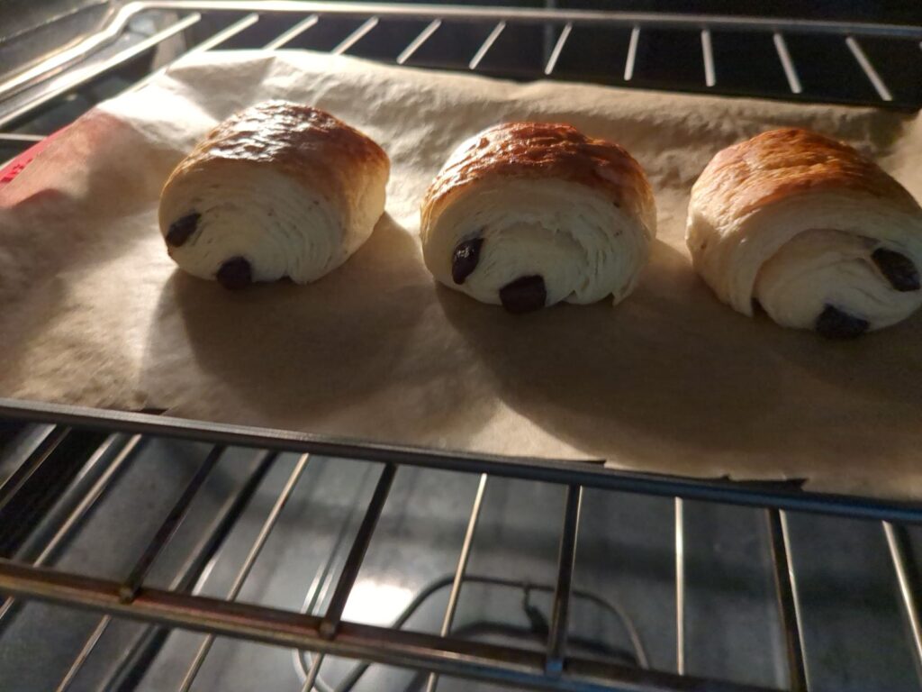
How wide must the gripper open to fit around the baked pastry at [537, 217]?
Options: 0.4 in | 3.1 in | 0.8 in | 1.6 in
3.1 in

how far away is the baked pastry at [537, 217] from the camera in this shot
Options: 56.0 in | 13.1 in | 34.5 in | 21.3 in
13.1 in

